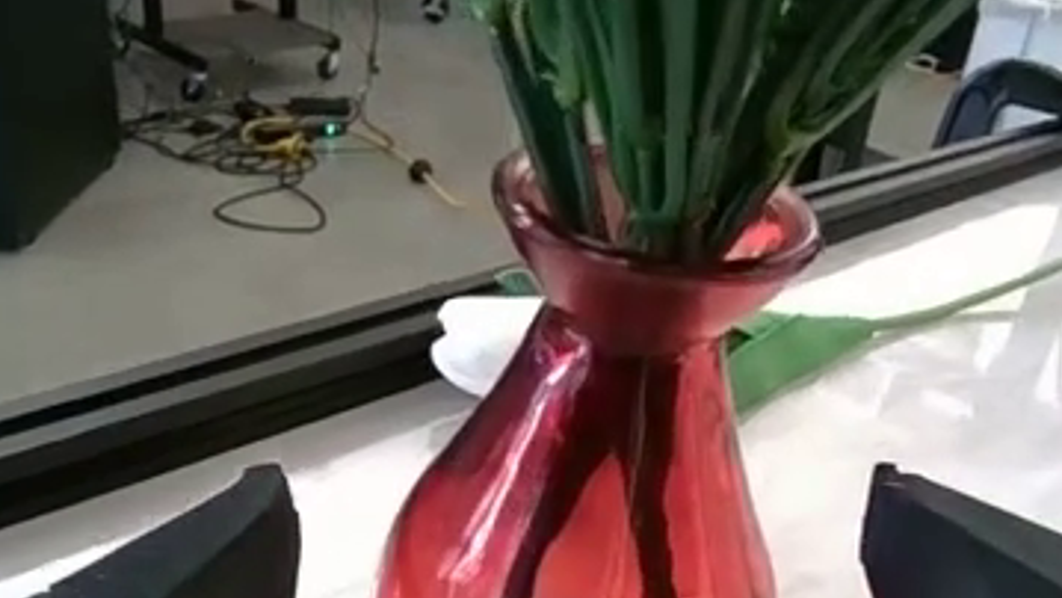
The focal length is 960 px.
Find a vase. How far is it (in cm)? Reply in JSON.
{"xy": [575, 590], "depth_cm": 13.3}
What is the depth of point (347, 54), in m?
3.425
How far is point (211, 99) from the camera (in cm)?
291.3
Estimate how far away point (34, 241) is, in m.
2.109
